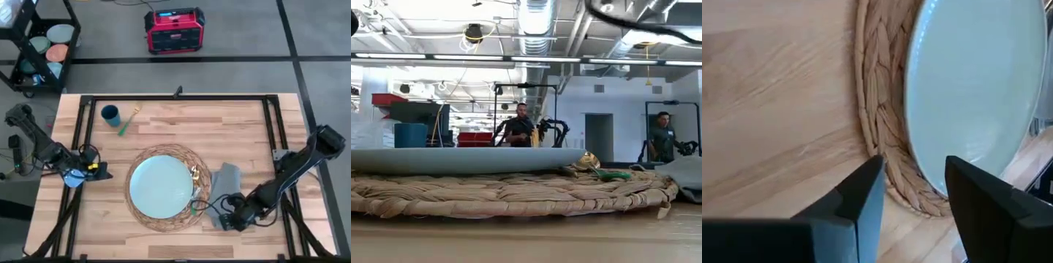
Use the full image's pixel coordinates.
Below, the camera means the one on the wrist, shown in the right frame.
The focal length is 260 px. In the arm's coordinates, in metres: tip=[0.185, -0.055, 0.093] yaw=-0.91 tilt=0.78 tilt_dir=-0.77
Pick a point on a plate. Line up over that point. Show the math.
Plate: at (973, 81)
Going straight down, the gripper lands at: (808, 125)
Offset right in the picture ≈ 0.187 m
Offset up in the picture ≈ 0.018 m
Picture right, in the arm's axes = (cos(yaw), sin(yaw)) = (cos(-0.91), sin(-0.91)) = (0.614, -0.790)
Picture up, in the arm's axes = (-sin(yaw), cos(yaw)) = (0.790, 0.614)
Move = offset right * picture right + offset up * picture up = 0.187 * (0.614, -0.790) + 0.018 * (0.790, 0.614) = (0.129, -0.137) m
New position = tip + move = (0.185, -0.055) + (0.129, -0.137) = (0.314, -0.192) m
Distance to move = sqrt(0.129^2 + (-0.137)^2) = 0.188 m
Lined up to begin with (within 0.02 m)? 0.188 >= 0.02, so no
